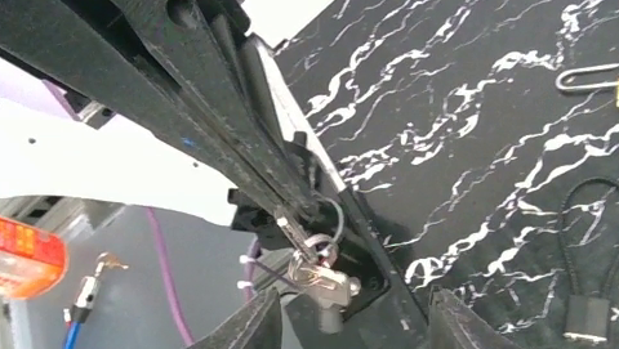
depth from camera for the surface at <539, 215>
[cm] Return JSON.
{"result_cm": 46.9}
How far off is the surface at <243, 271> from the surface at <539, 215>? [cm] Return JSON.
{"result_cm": 32.7}
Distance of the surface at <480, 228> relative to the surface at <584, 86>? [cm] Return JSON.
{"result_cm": 15.8}
